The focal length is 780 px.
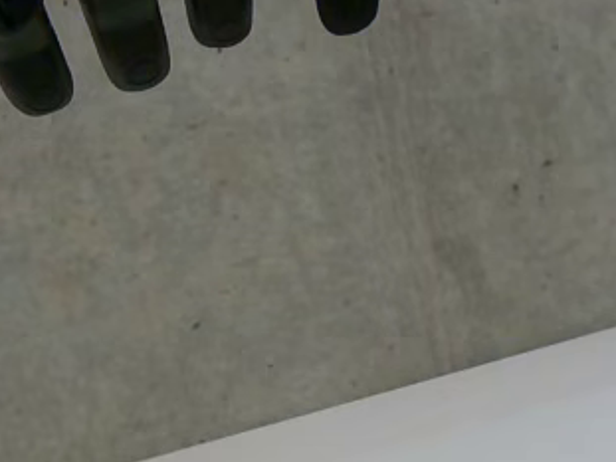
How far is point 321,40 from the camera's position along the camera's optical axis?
2.243 ft

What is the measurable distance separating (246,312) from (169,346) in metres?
0.071

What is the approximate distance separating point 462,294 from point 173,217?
266mm

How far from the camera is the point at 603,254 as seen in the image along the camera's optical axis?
728 mm

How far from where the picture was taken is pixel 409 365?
69.5 cm

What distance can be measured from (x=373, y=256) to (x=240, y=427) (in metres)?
0.189

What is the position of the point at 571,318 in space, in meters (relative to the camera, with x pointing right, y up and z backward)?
(0.252, -0.083, -0.722)

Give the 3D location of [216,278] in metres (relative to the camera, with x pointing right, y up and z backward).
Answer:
(-0.077, -0.042, -0.670)

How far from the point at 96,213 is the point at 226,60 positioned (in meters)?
0.166

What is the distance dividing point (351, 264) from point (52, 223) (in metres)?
0.250

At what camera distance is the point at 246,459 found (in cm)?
60.3

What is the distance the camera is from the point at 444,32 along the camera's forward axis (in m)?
0.702

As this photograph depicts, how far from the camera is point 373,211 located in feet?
2.270

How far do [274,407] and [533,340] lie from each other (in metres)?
0.251

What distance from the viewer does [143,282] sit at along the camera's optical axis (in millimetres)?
660

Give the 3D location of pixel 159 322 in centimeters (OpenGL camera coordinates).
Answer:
(-12.4, -7.8, -66.1)

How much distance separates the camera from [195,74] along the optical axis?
667mm

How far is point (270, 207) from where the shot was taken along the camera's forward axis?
2.221 ft
